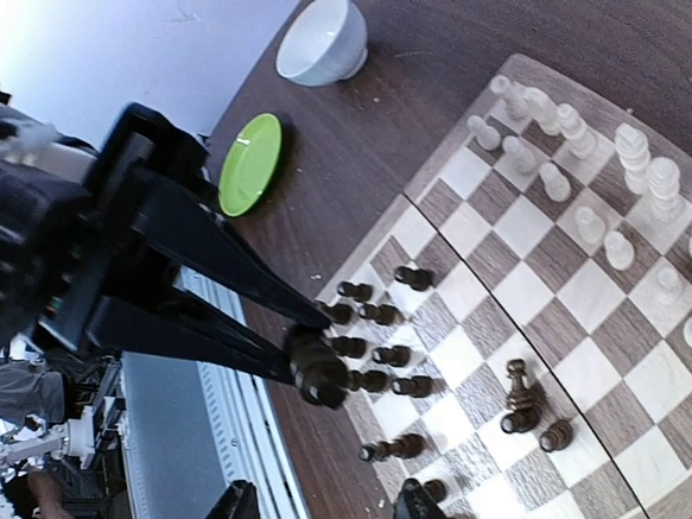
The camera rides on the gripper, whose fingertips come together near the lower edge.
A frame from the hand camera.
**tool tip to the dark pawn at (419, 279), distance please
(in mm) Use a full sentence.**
Distance from the claw tips to the dark pawn at (419, 279) is estimated at 193 mm.

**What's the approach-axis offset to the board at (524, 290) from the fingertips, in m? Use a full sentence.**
The axial distance from the jaws to the board at (524, 290) is 0.133 m.

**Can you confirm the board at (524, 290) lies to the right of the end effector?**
Yes.

